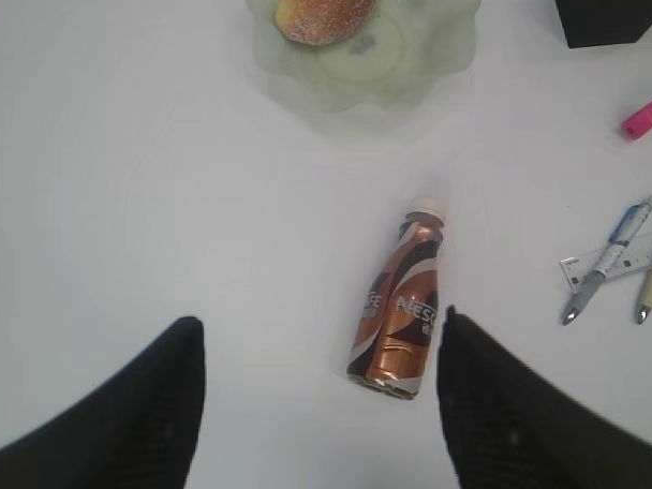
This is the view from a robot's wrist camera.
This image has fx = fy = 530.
- lateral move to align with the bread at (x=325, y=9): right 7 mm
- Image vertical correction to aim the jaws at the bread at (x=325, y=9): up
- remaining fingertip advance to the bread at (x=325, y=9): 424 mm
